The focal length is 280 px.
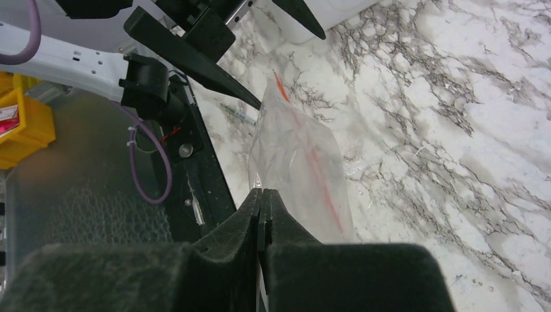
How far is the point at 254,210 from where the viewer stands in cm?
10.7

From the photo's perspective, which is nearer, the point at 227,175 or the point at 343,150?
the point at 343,150

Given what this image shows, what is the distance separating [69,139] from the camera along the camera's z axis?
2.105 feet

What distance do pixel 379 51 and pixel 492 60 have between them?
0.566 feet

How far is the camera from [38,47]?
0.371 meters

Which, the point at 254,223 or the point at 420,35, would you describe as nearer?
the point at 254,223

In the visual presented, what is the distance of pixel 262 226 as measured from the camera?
0.306 feet

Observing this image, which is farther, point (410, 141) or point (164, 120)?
point (164, 120)

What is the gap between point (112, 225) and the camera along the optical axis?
1.743 feet

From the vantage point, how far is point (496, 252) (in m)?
0.360

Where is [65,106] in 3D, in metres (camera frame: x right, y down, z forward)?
(-0.522, -0.125, 0.684)

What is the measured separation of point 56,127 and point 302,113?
0.604 metres

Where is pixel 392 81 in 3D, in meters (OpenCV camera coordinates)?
(0.195, -0.129, 0.474)

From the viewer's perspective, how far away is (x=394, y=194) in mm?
417

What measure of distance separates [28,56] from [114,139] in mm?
255

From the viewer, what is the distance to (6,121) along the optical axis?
61.0 cm

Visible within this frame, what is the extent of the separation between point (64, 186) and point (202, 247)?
0.687m
